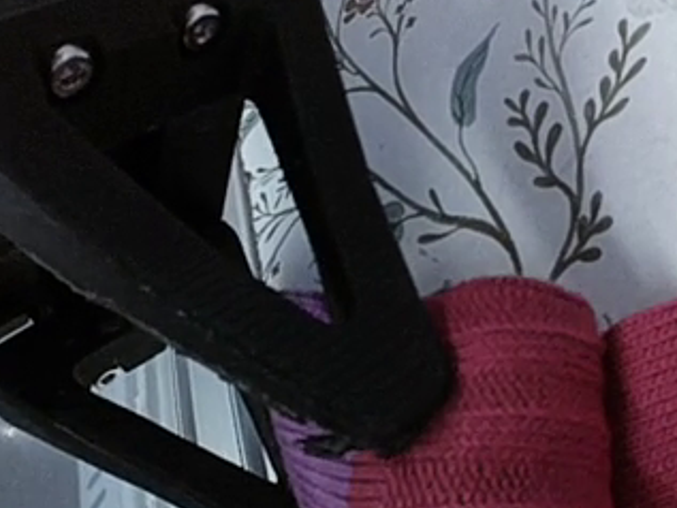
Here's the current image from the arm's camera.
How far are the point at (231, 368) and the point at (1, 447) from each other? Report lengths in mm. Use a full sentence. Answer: As the crow flies, the point at (231, 368) to the point at (1, 447) is 366 millimeters.
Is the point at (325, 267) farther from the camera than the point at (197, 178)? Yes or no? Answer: No
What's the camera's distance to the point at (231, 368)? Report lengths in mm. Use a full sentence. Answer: From the viewpoint of this photo, the point at (231, 368) is 87 millimeters away.
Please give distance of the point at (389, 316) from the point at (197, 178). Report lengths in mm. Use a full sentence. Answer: Taking depth into account, the point at (389, 316) and the point at (197, 178) are 71 millimeters apart.
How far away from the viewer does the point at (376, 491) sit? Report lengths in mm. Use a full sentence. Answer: The distance from the camera to the point at (376, 491) is 87 millimeters.
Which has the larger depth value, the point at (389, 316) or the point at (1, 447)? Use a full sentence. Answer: Of the two, the point at (389, 316) and the point at (1, 447), the farther is the point at (1, 447).
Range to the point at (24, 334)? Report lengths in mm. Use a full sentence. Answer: Relative to the camera, the point at (24, 334) sits at a depth of 140 millimeters.
